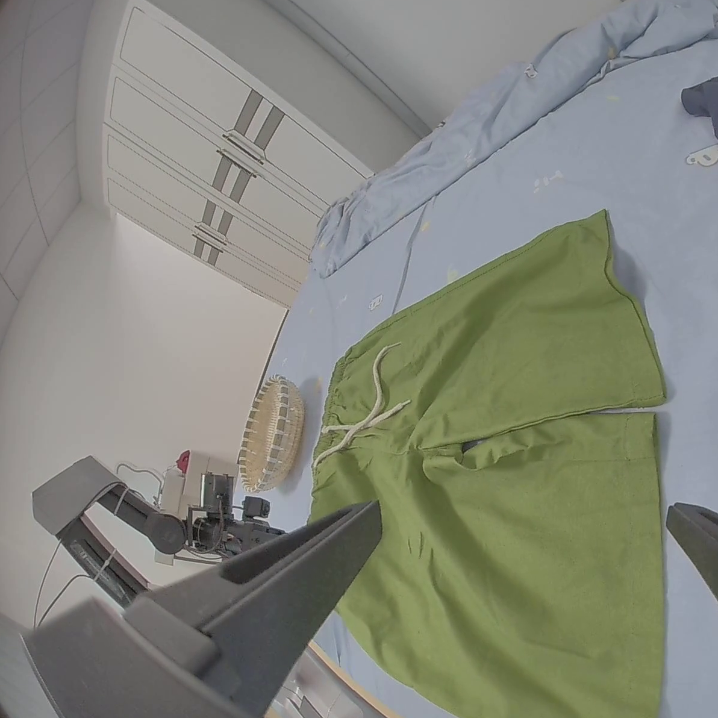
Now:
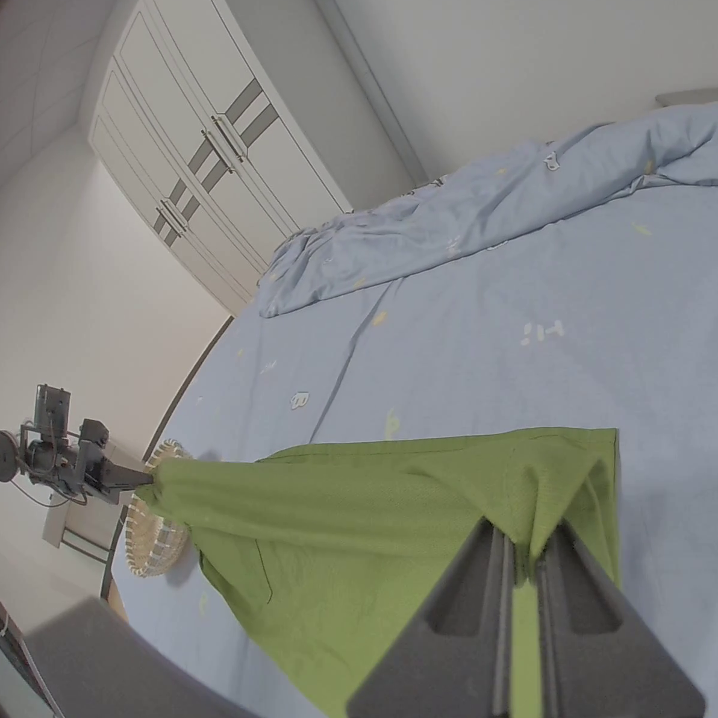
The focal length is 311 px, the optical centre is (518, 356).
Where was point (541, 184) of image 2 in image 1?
[526, 90]
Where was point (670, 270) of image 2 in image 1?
[635, 115]
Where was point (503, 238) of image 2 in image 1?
[507, 139]
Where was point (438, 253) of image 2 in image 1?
[458, 167]
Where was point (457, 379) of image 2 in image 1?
[493, 230]
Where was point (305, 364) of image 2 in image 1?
[373, 282]
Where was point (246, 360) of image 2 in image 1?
[318, 311]
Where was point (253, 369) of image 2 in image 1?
[328, 311]
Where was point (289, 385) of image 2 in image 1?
[363, 300]
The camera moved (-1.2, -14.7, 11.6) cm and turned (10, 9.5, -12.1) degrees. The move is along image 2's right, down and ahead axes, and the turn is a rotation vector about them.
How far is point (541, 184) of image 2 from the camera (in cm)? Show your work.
In image 1: (526, 90)
Lens distortion: too large to triangulate
Depth ≈ 49.9 cm
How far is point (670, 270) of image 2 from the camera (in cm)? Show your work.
In image 1: (635, 115)
Lens distortion: too large to triangulate
Depth ≈ 34.2 cm
